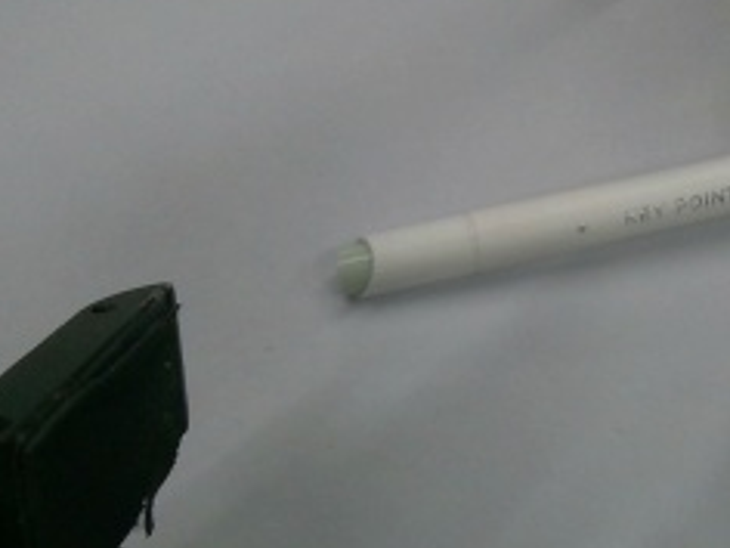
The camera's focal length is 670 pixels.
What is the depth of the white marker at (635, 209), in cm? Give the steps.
Actual span ≈ 1.2 cm
Opposite edges: (629, 180), (641, 235)
Span in the image = sqrt((641 - 629)^2 + (235 - 180)^2) = 56 px
Distance = focal length * actual span / span in the image = 670 * 1.2 / 56 = 14.4 cm
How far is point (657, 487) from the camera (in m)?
0.13
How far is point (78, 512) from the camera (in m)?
0.07
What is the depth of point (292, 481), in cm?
12.5
